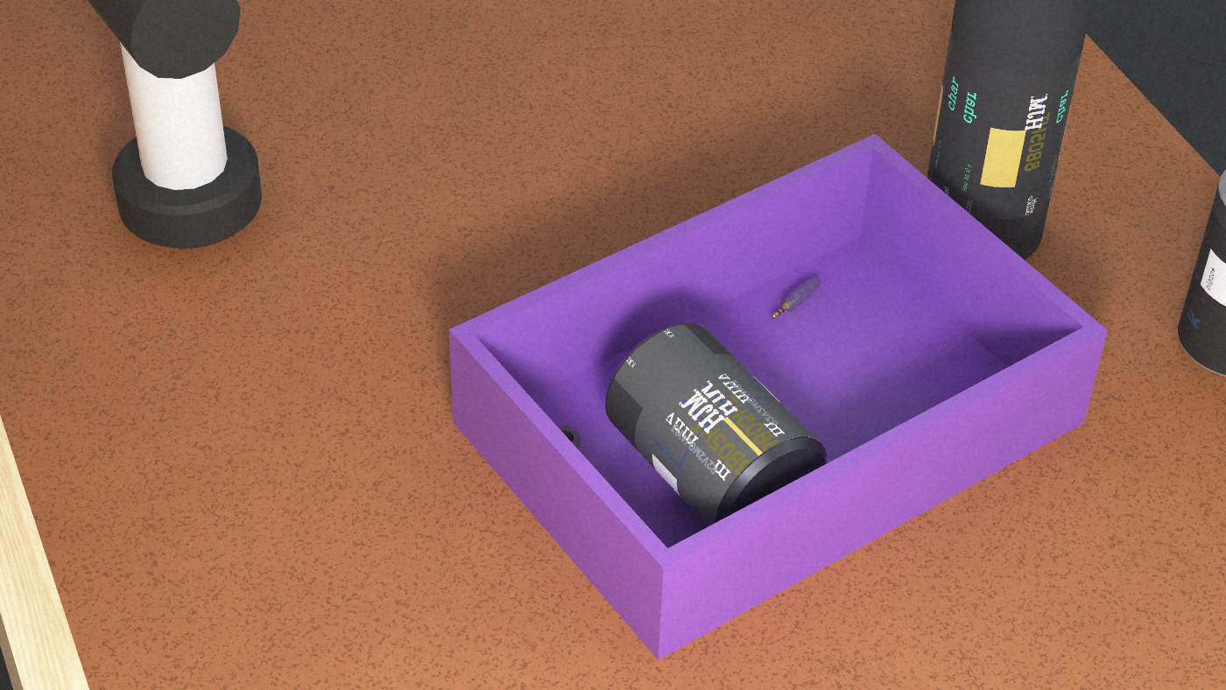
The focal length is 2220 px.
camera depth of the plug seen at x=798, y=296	4.3 ft
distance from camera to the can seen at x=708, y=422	3.8 ft
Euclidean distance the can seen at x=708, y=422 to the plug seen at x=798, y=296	0.6 ft
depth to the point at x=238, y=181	4.4 ft
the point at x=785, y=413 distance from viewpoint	3.9 ft
